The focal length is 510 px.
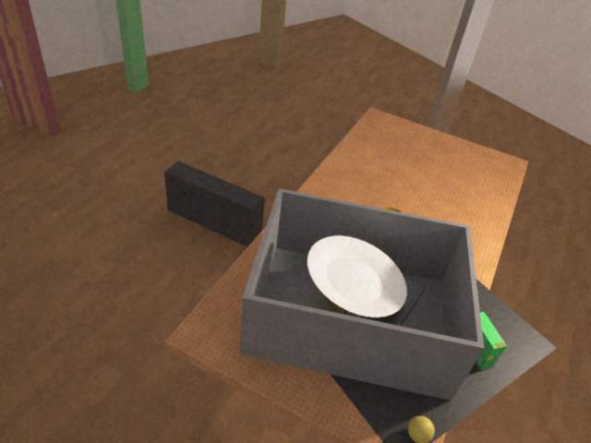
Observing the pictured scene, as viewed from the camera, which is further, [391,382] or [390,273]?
[390,273]

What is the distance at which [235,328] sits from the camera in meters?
1.001

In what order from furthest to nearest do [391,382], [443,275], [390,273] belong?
[443,275]
[390,273]
[391,382]

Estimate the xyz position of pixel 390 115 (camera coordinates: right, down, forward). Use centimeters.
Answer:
(31.2, -34.8, 167.2)

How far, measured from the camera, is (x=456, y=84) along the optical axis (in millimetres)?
2741

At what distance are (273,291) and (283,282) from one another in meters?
0.033

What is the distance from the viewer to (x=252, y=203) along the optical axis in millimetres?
2300

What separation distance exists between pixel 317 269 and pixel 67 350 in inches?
55.57

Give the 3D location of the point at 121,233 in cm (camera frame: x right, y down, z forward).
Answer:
(-83.3, 5.5, 243.2)

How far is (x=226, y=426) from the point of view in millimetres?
1792

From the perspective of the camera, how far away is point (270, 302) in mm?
843

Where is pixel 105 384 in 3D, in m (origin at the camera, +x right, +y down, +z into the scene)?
(-0.696, 0.598, 1.863)

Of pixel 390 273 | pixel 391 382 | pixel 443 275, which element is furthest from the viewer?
pixel 443 275

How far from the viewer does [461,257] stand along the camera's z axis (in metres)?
1.022

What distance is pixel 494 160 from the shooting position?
1.540 meters

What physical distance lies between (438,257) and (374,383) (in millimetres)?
318

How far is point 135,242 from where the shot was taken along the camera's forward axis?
94.38 inches

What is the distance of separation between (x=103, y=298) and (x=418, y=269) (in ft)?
4.911

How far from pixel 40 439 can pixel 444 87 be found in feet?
7.151

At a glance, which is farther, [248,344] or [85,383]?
[85,383]

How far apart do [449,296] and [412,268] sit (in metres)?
0.112

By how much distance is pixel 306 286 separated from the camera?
3.588 ft

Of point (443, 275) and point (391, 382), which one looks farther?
point (443, 275)
